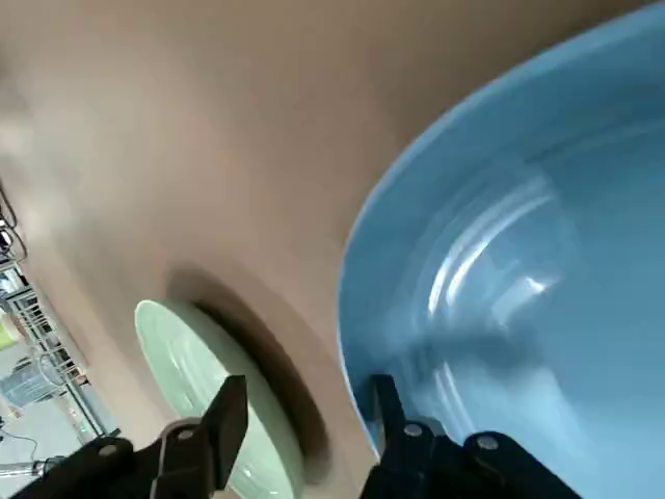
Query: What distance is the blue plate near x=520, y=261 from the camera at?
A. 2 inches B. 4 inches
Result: B.
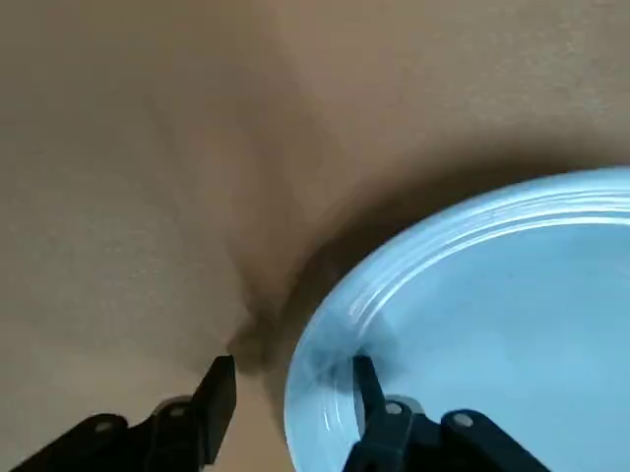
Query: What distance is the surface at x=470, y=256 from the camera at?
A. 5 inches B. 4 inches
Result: A.
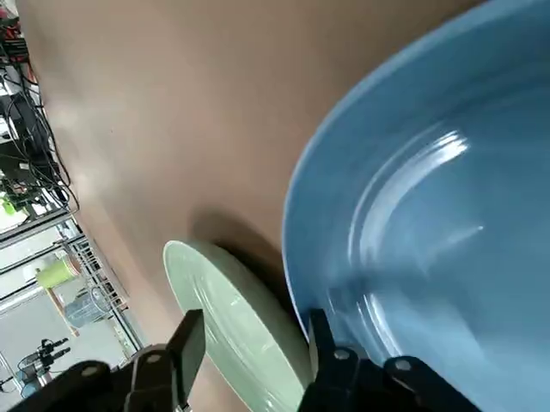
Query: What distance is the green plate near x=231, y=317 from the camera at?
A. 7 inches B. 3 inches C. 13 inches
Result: C.
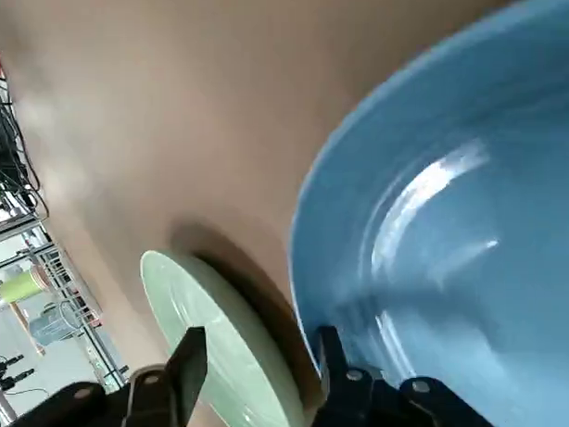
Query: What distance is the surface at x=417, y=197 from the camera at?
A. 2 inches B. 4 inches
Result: B.
